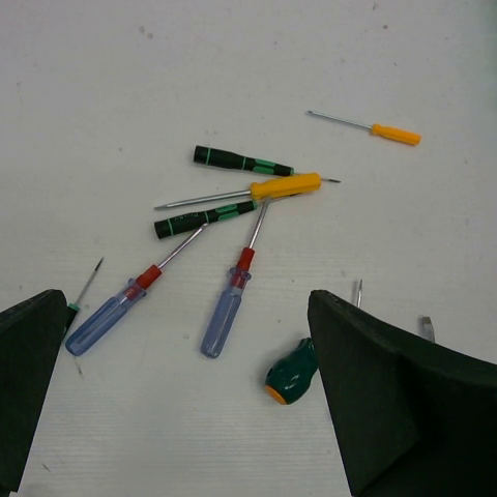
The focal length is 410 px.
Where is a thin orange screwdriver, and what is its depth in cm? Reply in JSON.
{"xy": [396, 134], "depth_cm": 40.7}
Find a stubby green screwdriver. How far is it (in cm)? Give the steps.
Pixel: (292, 371)
Opposite edges: (283, 358), (308, 384)
Apparent size = sqrt((308 - 283)^2 + (384 - 358)^2) = 36 px
True size: about 2.9 cm
Distance from the camera = focal length * true size / apparent size = 410 * 2.9 / 36 = 33.0 cm
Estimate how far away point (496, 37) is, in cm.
44.9
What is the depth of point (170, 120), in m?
0.399
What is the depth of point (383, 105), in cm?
42.1
